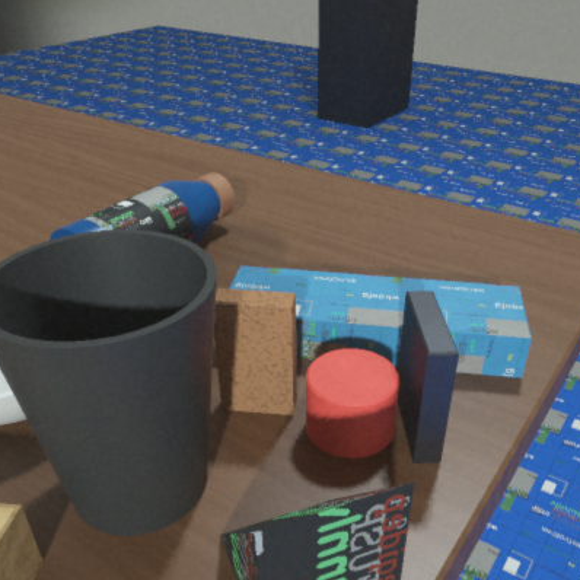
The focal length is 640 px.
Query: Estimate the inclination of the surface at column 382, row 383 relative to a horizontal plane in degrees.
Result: ~0°
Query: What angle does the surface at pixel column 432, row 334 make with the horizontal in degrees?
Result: ~1°
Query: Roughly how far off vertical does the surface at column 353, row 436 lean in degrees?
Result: ~0°
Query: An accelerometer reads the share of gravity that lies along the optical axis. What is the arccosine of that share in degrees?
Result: ~60°
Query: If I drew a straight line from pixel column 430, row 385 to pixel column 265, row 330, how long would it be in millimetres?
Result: ~70 mm
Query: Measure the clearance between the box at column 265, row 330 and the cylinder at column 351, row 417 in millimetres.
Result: ~7 mm
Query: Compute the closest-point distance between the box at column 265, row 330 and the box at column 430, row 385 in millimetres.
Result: ~46 mm
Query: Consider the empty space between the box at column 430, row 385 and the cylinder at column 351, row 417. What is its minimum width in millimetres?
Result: ~4 mm
